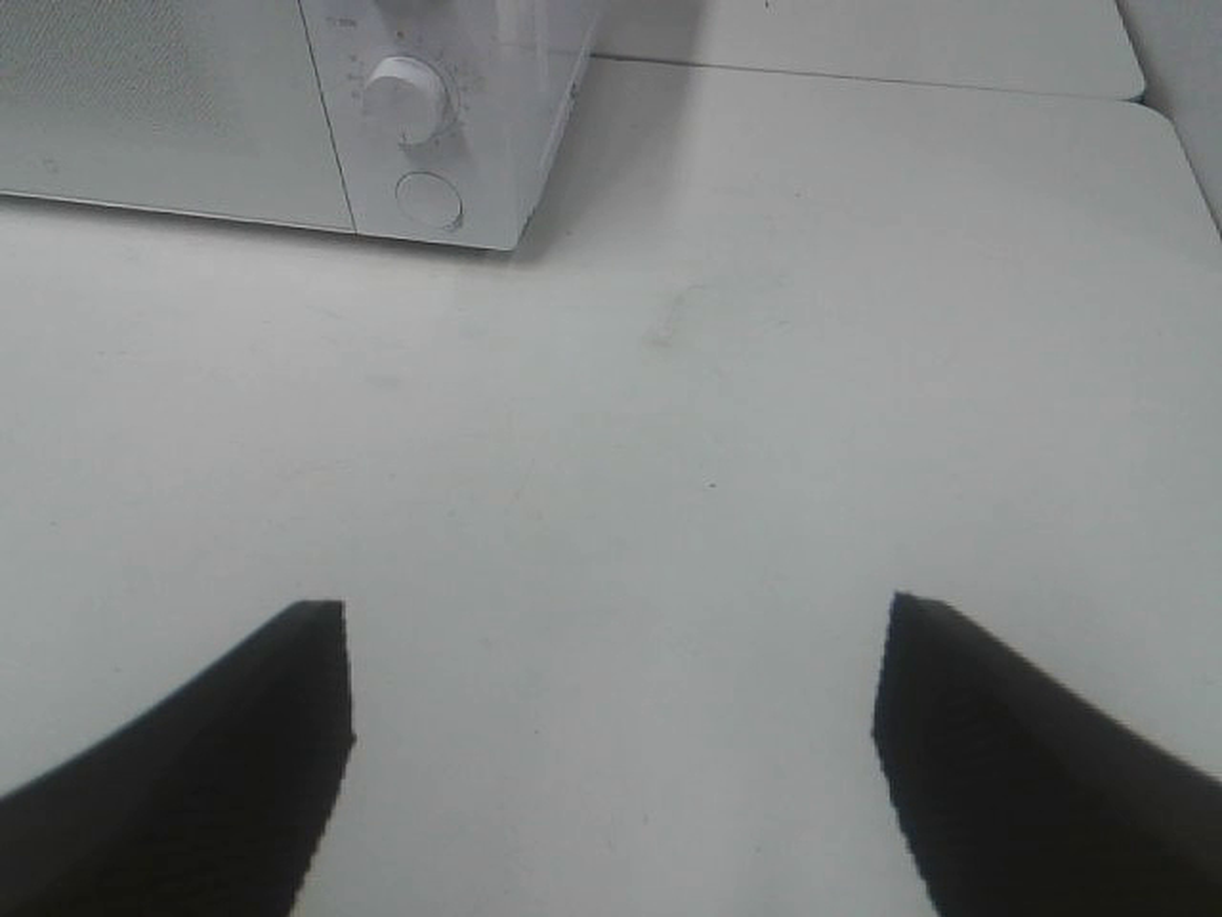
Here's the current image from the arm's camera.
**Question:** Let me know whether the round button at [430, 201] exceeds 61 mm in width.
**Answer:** no

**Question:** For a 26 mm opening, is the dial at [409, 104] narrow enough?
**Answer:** no

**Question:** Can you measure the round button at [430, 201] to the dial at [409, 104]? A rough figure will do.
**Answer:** ~69 mm

